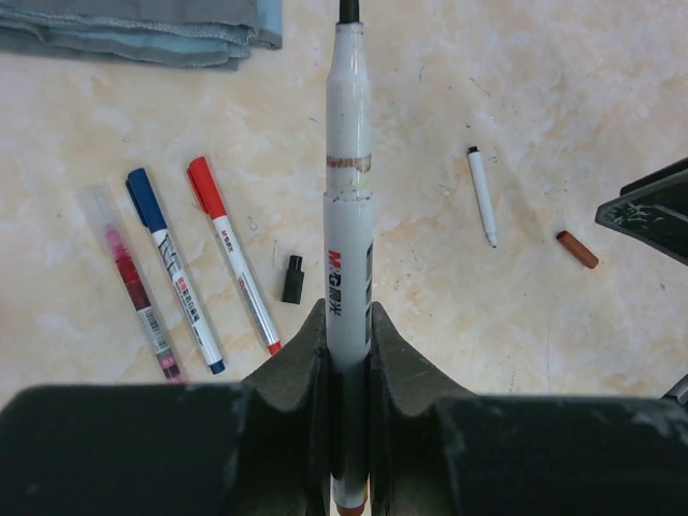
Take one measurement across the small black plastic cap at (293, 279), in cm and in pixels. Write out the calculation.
Physical size ~ 3.2 cm
Edge pixels: (290, 302), (297, 256)
Size in pixels = sqrt((297 - 290)**2 + (302 - 256)**2) = 47 px
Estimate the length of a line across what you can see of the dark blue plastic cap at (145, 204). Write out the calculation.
Physical size ~ 4.1 cm
Edge pixels: (132, 171), (156, 230)
Size in pixels = sqrt((156 - 132)**2 + (230 - 171)**2) = 64 px
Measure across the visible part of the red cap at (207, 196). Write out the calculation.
Physical size ~ 4.1 cm
Edge pixels: (193, 159), (216, 217)
Size in pixels = sqrt((216 - 193)**2 + (217 - 159)**2) = 62 px
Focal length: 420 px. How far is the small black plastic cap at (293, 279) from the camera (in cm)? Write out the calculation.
Distance = focal length * physical size / size in pixels = 420 * 3.2 / 47 = 28.6 cm
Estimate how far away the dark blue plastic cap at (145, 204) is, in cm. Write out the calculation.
Distance = focal length * physical size / size in pixels = 420 * 4.1 / 64 = 26.9 cm
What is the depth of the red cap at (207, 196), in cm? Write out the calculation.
Distance = focal length * physical size / size in pixels = 420 * 4.1 / 62 = 27.8 cm
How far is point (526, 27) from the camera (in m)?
0.38
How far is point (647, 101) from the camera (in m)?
0.41
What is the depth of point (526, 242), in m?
0.36
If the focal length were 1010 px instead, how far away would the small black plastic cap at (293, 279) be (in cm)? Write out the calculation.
Distance = focal length * physical size / size in pixels = 1010 * 3.2 / 47 = 68.8 cm
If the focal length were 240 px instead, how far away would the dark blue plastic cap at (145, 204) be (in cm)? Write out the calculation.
Distance = focal length * physical size / size in pixels = 240 * 4.1 / 64 = 15.4 cm
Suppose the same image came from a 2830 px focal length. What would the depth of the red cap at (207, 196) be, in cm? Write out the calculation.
Distance = focal length * physical size / size in pixels = 2830 * 4.1 / 62 = 187.1 cm
